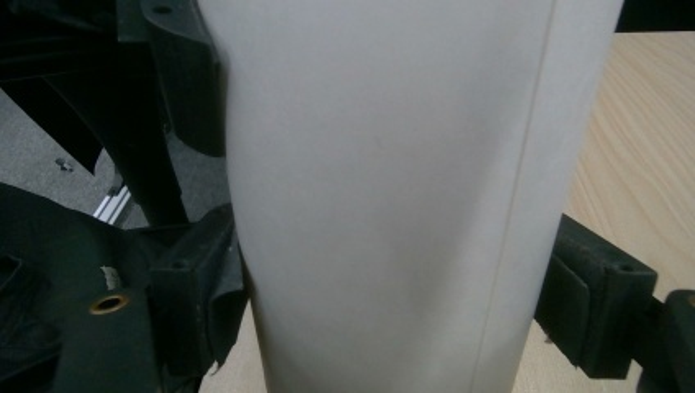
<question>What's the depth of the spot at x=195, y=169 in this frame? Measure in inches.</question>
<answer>45.2</answer>
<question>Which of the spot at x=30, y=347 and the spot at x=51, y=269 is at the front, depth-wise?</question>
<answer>spot at x=30, y=347</answer>
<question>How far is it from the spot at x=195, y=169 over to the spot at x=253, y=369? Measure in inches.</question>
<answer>42.5</answer>
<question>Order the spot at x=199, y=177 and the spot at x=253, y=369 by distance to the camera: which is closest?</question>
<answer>spot at x=253, y=369</answer>
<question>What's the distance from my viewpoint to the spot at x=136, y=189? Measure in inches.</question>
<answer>17.4</answer>
